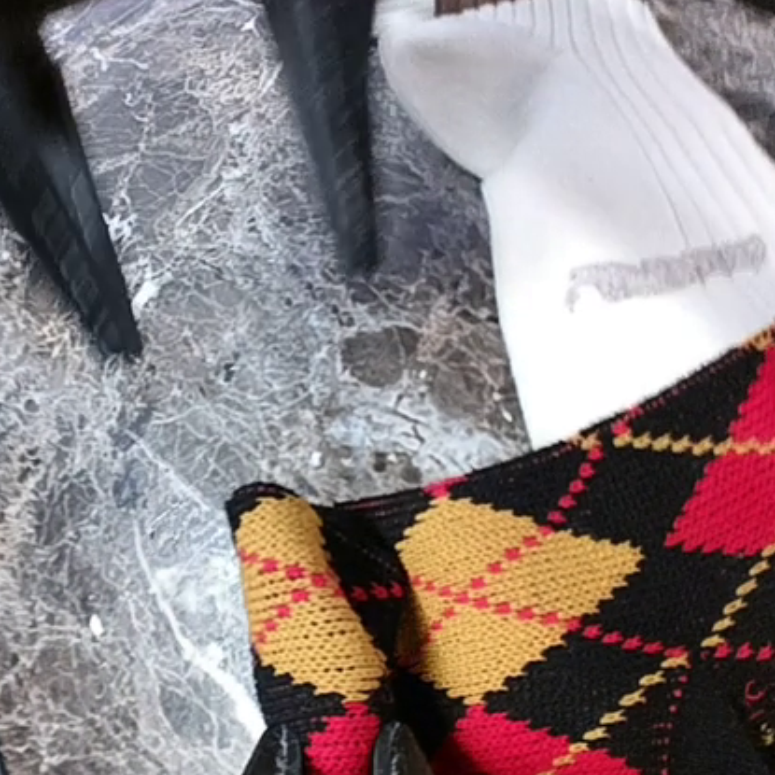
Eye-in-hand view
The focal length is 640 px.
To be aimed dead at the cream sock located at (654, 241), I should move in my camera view up.
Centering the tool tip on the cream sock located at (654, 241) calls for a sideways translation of 6.7 centimetres to the right.
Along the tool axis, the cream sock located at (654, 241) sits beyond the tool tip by 6.4 centimetres.
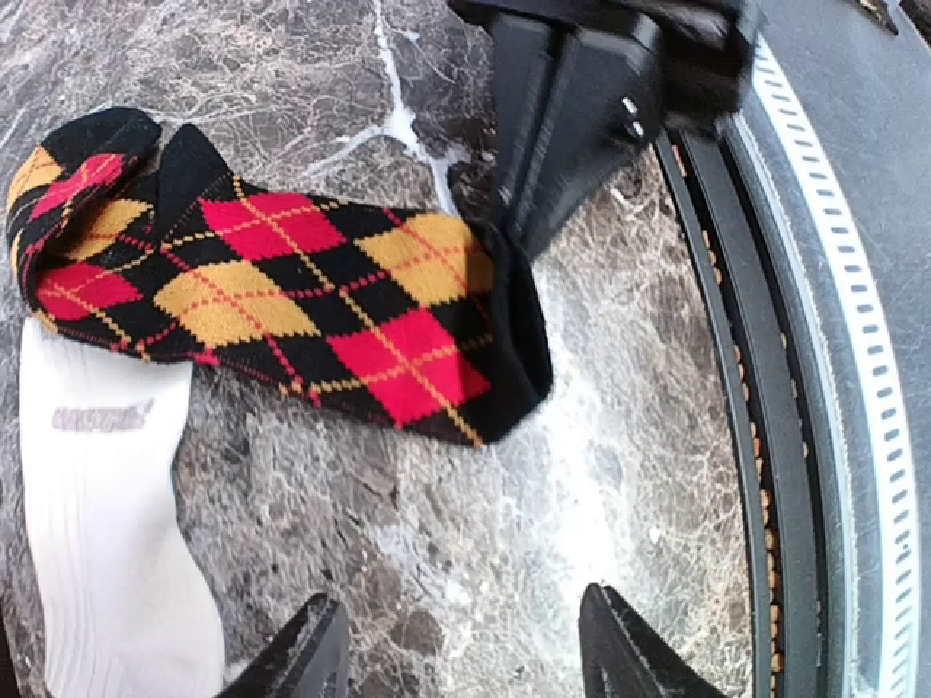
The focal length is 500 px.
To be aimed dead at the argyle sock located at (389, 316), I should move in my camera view up.
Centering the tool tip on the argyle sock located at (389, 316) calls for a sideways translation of 2.4 centimetres to the left.
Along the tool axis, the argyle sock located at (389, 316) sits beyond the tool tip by 8.8 centimetres.
